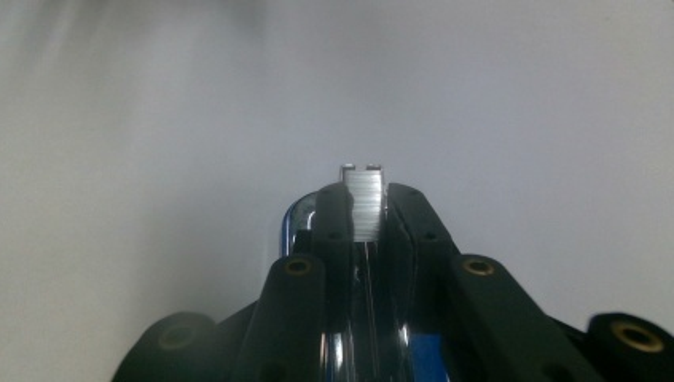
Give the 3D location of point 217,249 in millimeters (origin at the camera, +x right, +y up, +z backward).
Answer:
(-49, -24, -143)

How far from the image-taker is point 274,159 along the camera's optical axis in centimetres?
16.7

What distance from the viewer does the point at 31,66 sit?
0.192 meters

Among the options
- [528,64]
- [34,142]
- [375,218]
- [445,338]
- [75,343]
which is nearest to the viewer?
[445,338]

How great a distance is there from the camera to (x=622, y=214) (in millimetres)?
160

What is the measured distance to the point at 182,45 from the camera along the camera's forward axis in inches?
8.08

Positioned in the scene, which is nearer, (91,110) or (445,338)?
(445,338)

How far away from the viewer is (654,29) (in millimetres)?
234

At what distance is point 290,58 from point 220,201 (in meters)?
0.100

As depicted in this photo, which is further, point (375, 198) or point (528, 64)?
point (528, 64)

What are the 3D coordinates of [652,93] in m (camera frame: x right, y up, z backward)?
(0.185, 0.058, -0.202)

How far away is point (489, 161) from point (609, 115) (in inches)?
3.28

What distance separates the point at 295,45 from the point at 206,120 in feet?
0.244

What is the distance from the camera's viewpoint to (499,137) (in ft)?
0.591

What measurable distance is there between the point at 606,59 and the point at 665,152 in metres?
0.072

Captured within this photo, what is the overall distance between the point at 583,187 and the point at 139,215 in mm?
206

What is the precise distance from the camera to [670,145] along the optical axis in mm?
183

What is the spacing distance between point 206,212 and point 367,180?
0.282 feet

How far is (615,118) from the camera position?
0.626ft

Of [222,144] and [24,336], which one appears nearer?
[24,336]

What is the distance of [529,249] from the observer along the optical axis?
0.149m

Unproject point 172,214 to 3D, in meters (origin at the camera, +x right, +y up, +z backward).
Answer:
(-0.071, -0.010, -0.150)

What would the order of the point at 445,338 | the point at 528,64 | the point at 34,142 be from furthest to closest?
the point at 528,64
the point at 34,142
the point at 445,338
